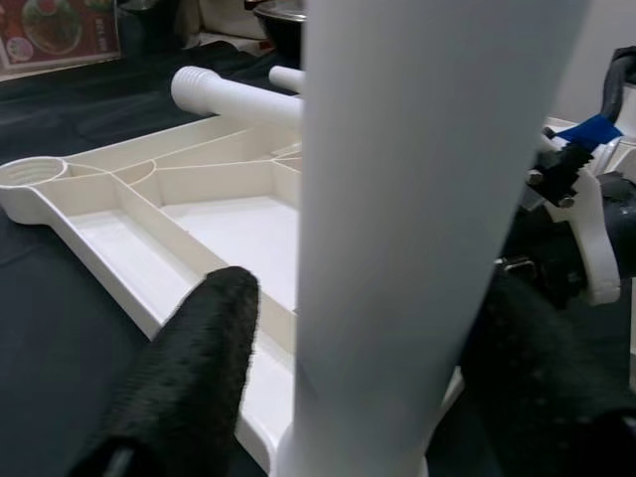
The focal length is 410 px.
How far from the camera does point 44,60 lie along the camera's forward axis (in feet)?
2.21

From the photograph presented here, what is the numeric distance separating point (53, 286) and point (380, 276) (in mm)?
274

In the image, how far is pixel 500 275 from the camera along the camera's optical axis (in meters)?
0.08

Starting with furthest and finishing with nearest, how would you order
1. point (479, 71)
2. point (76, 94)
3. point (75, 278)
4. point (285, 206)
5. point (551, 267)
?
point (76, 94)
point (285, 206)
point (75, 278)
point (551, 267)
point (479, 71)

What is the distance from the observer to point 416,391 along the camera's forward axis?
8.1 cm

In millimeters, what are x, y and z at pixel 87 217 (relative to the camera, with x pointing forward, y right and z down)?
(318, -183, -19)

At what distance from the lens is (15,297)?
0.26 meters

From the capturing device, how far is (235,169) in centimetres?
35.7

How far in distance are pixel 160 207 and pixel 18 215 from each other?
0.10 meters

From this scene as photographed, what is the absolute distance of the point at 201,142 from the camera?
407mm

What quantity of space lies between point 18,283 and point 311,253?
0.907ft

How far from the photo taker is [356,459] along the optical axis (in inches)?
3.72

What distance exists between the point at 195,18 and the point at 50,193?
71.7 centimetres

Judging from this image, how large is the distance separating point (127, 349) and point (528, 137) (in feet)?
0.77

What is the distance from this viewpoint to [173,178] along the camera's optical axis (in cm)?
34.8

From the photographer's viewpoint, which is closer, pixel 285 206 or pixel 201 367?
pixel 201 367

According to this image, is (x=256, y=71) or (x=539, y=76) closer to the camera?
(x=539, y=76)

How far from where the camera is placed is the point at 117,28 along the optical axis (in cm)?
73.1

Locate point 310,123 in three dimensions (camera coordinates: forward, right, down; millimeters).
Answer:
(67, -1, -20)

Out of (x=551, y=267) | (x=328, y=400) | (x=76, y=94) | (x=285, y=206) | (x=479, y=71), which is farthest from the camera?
(x=76, y=94)

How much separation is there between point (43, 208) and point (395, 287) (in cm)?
31.9

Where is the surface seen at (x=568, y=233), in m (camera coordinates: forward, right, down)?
(0.179, 0.113, -0.004)

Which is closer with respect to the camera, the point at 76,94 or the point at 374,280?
the point at 374,280
